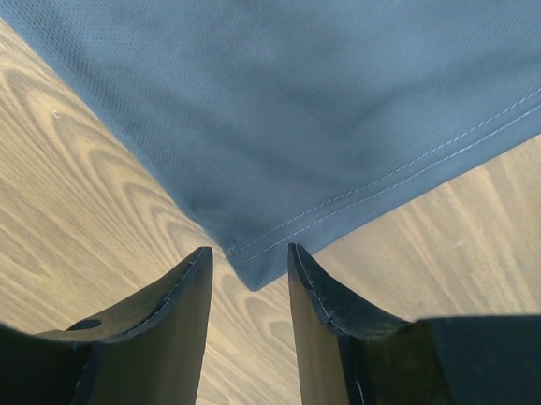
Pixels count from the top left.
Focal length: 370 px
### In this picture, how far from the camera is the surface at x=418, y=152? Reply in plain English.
It's about 16.0 centimeters away.

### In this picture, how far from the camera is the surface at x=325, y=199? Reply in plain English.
It's about 17.2 centimeters away.

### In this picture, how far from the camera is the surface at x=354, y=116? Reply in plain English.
It's about 15.2 centimeters away.

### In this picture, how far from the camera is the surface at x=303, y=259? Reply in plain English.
It's about 12.3 centimeters away.

